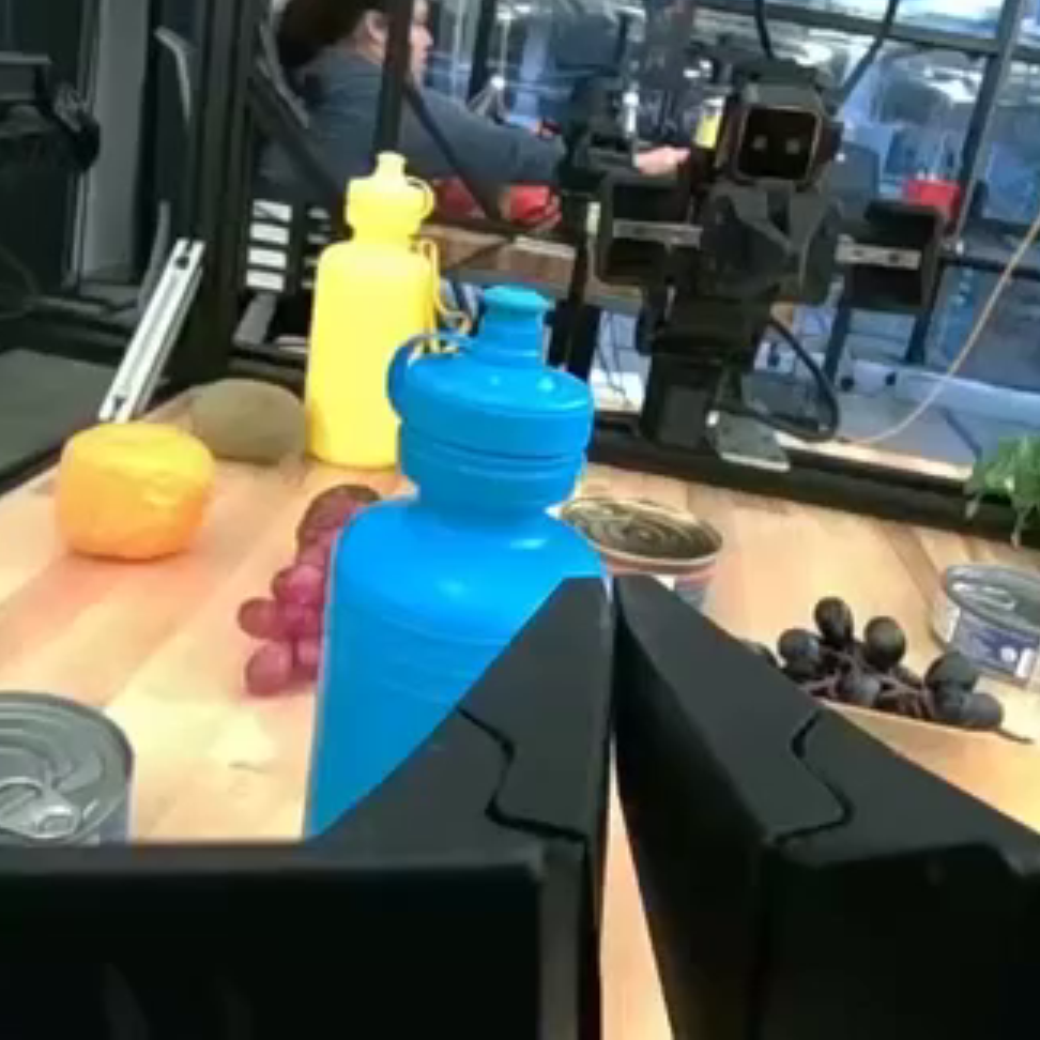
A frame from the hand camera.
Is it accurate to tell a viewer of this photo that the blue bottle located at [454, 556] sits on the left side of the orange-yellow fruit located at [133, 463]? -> no
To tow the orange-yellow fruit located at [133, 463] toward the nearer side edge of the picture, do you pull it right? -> no
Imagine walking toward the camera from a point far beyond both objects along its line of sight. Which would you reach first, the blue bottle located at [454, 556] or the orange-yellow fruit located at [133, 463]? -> the orange-yellow fruit
